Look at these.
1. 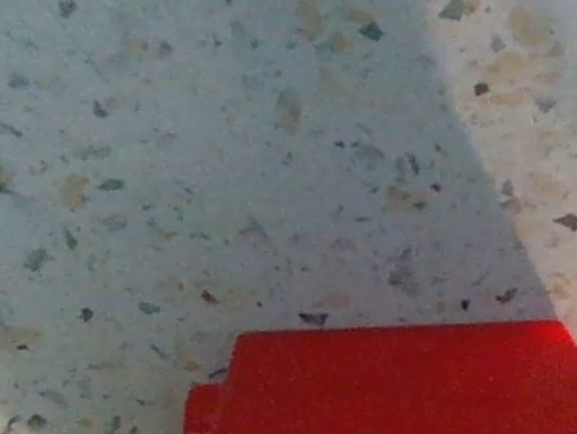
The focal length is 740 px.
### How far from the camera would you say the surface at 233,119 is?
0.079 meters.

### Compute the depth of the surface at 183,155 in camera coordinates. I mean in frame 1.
0.081 meters.

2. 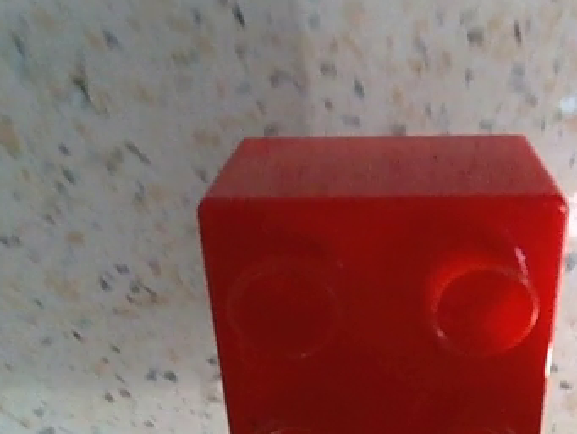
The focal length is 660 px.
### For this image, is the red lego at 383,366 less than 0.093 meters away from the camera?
Yep.

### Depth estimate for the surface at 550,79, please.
0.106 meters.

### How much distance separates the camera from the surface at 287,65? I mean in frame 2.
0.110 meters.

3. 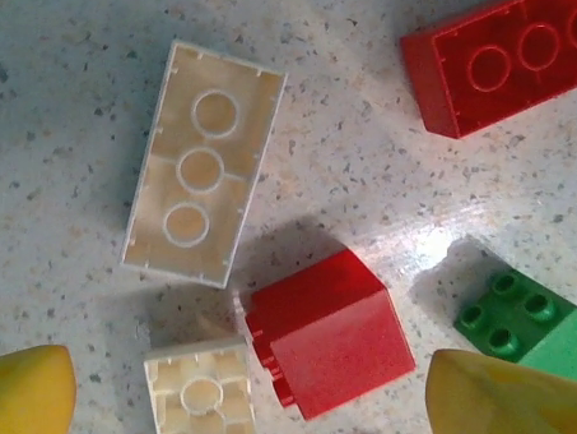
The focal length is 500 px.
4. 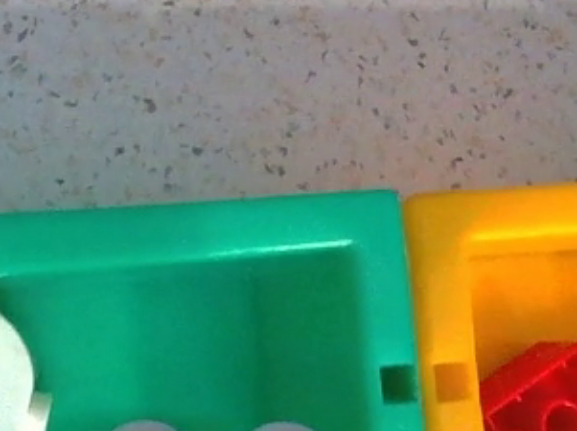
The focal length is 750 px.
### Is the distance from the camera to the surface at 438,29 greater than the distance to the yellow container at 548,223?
Yep.

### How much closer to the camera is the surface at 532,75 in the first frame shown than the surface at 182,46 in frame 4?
0.137 meters.

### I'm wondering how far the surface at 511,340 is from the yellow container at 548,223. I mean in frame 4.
0.089 meters.

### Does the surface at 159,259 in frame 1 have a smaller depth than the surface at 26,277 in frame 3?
Yep.

